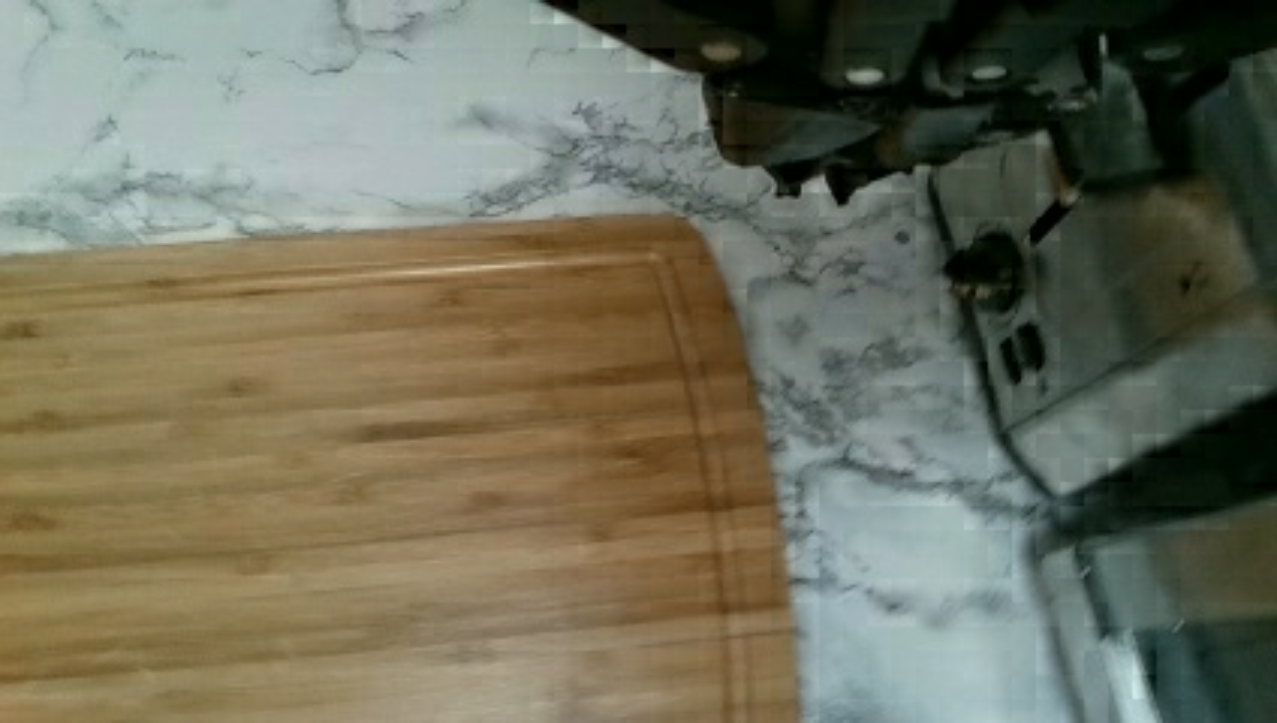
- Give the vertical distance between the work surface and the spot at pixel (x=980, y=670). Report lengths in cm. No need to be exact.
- Its height is 0 centimetres.
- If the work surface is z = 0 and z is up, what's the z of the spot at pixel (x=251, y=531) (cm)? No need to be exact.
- Its height is 2 centimetres.
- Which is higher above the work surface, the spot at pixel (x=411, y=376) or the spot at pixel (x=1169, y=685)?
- The spot at pixel (x=1169, y=685) is higher.
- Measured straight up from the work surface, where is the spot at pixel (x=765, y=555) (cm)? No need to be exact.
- Its height is 2 centimetres.
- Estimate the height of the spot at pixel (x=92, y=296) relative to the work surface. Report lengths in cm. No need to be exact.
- Its height is 2 centimetres.
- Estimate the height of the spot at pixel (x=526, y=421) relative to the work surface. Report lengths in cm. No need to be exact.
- It's 2 centimetres up.
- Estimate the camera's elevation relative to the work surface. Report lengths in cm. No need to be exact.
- It's 36 centimetres up.
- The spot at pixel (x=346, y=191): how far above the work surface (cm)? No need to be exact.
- Its height is 0 centimetres.
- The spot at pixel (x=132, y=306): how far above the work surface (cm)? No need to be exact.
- Its height is 2 centimetres.
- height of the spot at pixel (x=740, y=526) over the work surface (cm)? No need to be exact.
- Its height is 2 centimetres.
